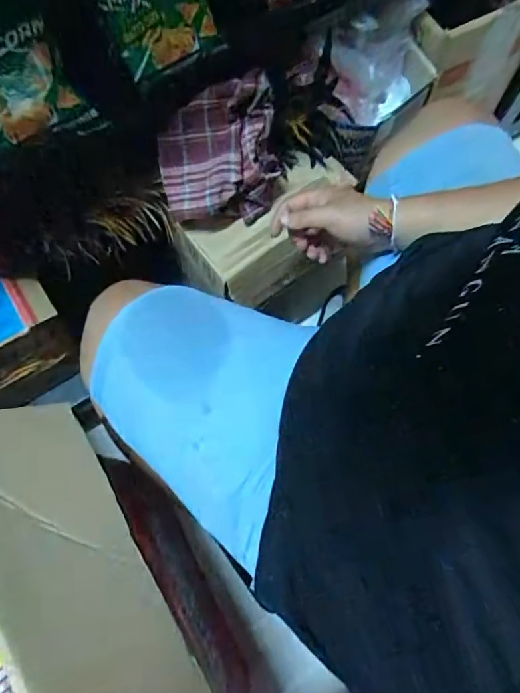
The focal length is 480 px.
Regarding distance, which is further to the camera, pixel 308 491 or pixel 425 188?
pixel 425 188

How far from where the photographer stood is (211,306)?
59.1 cm

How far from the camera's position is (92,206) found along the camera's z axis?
0.610m

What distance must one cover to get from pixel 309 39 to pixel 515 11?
34.3 cm

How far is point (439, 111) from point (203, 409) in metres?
0.709

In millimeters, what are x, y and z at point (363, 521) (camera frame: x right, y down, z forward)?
(93, 157, 429)

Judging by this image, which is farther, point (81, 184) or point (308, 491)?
point (81, 184)

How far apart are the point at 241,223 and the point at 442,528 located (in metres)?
0.447

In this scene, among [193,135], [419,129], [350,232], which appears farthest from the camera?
[419,129]

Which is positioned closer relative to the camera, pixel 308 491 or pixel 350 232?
pixel 308 491

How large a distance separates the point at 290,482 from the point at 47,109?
45.3 centimetres

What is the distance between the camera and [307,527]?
0.432 metres

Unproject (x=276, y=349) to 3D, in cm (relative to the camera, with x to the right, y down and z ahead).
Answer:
(2.0, 0.2, 54.0)

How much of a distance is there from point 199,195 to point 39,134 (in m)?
0.187

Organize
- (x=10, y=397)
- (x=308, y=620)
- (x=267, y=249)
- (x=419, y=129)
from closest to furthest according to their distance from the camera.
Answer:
(x=308, y=620)
(x=267, y=249)
(x=10, y=397)
(x=419, y=129)

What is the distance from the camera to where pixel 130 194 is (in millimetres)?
622

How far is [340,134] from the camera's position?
687 mm

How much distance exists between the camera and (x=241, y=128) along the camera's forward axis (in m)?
0.580

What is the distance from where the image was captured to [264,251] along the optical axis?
65.1cm

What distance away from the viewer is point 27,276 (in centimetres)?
64.9

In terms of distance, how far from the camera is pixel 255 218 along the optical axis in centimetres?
64.6

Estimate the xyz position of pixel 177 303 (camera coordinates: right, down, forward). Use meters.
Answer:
(-0.100, -0.053, 0.580)

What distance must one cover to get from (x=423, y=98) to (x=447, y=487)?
1.954 ft
